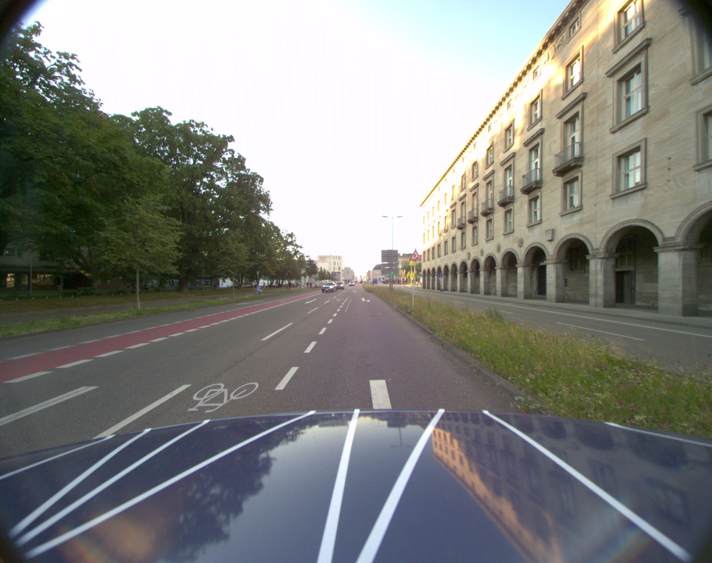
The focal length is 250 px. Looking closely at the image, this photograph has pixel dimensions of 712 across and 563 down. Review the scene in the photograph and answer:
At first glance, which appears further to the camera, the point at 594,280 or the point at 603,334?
the point at 594,280

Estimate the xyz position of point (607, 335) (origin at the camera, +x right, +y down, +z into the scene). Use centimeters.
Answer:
(830, 169, 831)

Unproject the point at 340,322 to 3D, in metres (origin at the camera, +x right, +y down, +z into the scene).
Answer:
(-0.69, 1.58, 10.30)

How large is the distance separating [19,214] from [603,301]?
29054 millimetres

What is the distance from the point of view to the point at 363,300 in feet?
72.0

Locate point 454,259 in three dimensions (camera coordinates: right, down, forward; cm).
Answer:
(1517, -395, 3916)

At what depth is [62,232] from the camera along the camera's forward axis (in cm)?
1129

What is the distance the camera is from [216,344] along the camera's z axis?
713cm

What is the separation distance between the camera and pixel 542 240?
20144 millimetres

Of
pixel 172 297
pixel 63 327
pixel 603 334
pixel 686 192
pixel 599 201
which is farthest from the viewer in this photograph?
pixel 172 297

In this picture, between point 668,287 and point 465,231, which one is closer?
point 668,287

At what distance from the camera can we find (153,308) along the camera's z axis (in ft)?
53.8

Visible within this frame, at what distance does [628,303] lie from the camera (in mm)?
17476

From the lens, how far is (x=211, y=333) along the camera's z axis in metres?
8.83

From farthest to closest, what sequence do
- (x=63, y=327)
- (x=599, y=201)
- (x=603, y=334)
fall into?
(x=599, y=201)
(x=63, y=327)
(x=603, y=334)

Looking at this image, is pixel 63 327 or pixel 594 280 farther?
pixel 594 280

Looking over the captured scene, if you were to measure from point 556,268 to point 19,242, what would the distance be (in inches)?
1363

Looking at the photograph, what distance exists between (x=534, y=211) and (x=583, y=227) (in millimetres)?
5726

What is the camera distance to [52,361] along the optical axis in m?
5.88

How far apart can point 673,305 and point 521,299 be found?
36.3ft

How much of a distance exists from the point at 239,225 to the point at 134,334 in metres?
20.9

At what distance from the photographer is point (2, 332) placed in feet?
29.4

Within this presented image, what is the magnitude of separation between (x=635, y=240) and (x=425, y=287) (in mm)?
42448
